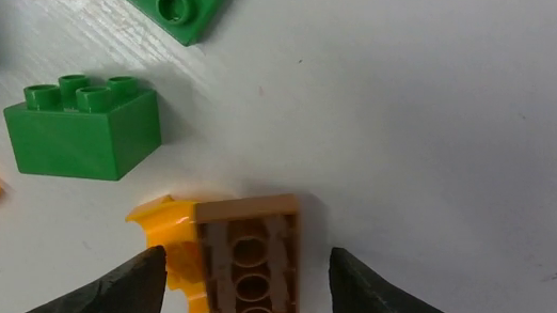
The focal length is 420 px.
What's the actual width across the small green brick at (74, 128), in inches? Roughly 1.7 in.
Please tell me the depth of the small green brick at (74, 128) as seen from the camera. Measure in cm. Looks like 11.1 cm.
